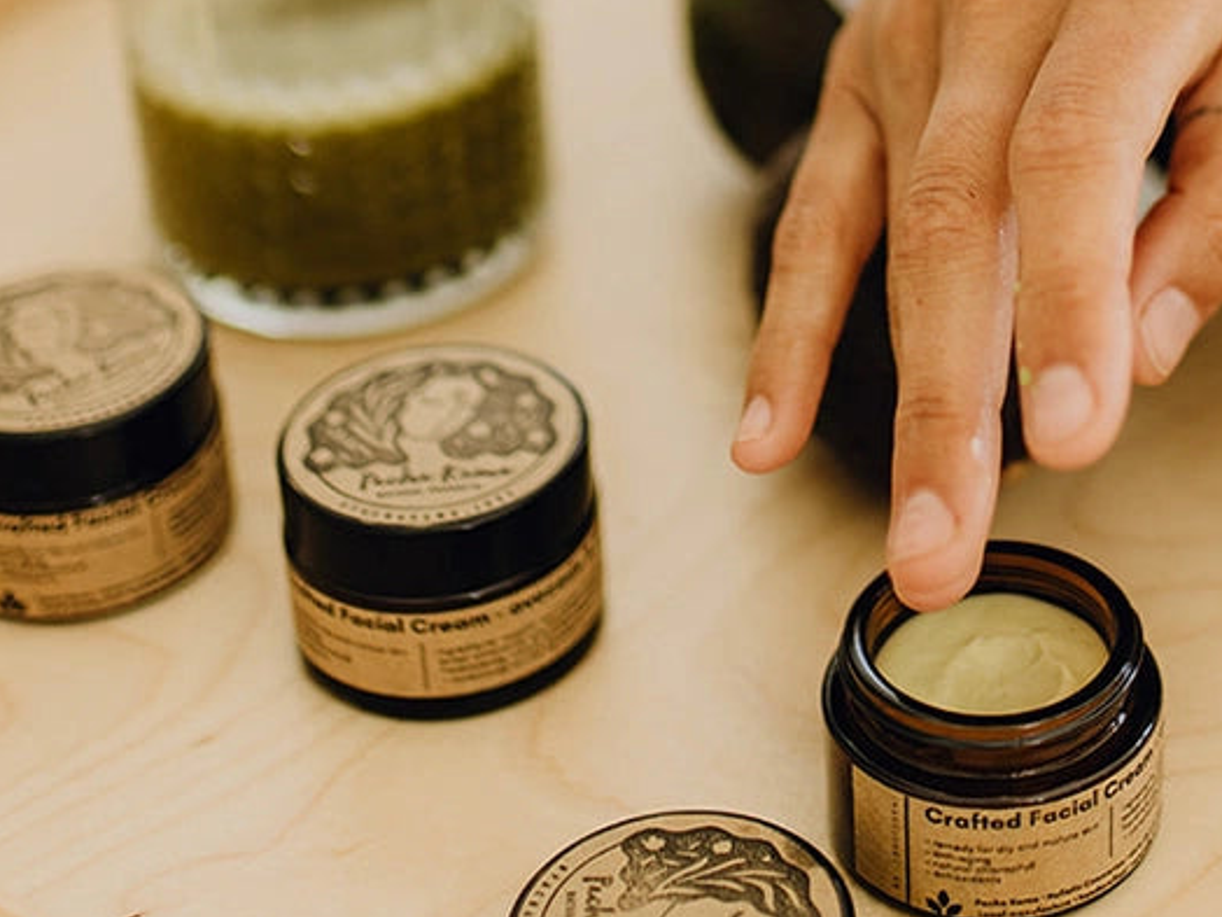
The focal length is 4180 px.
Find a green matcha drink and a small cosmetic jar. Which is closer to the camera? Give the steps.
Green matcha drink: pixel (329, 40), depth ≈ 76.9 cm
Small cosmetic jar: pixel (994, 743), depth ≈ 62.3 cm
Comparison: 62.3 < 76.9
Answer: small cosmetic jar
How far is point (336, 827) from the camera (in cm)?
65.9
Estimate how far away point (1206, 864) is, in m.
0.66
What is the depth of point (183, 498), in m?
0.70
